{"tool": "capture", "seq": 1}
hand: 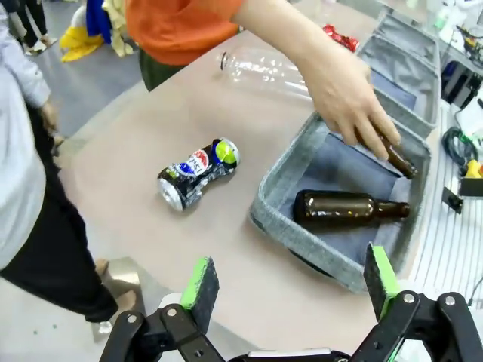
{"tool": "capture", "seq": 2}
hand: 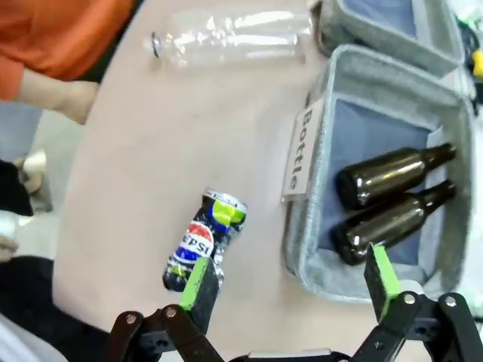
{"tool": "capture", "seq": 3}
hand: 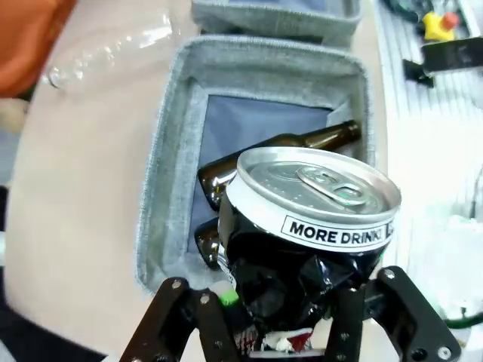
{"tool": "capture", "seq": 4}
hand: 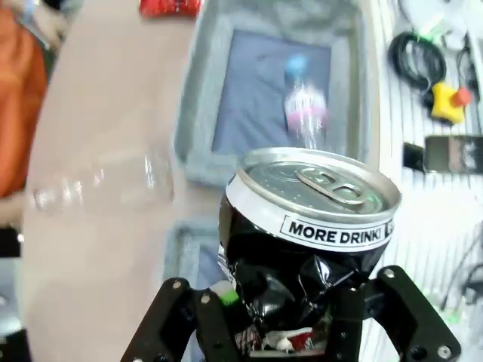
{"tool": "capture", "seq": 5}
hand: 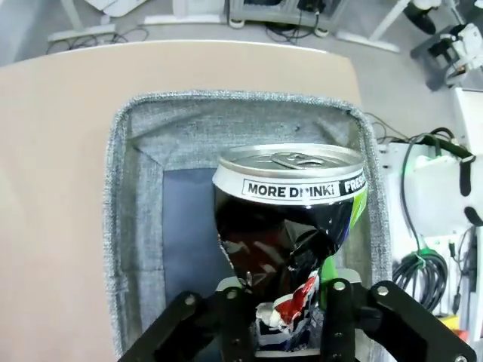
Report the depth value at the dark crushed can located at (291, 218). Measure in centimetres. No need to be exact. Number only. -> 9
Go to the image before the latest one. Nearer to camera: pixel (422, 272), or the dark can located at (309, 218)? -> dark can located at (309, 218)
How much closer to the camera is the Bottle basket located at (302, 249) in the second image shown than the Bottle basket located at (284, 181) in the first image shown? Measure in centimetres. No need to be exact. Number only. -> 18
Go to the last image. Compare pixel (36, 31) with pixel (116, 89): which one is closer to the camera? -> pixel (116, 89)
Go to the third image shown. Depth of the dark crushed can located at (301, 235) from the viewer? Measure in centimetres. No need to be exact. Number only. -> 9
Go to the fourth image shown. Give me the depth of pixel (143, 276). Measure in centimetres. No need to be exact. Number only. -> 37
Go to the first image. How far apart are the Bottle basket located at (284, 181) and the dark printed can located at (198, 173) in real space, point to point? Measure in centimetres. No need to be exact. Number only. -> 14
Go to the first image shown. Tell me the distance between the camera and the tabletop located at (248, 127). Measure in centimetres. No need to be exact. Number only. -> 50
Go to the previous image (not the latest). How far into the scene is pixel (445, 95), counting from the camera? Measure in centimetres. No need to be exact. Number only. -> 46
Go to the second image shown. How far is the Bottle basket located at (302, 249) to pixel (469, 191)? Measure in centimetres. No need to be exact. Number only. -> 24
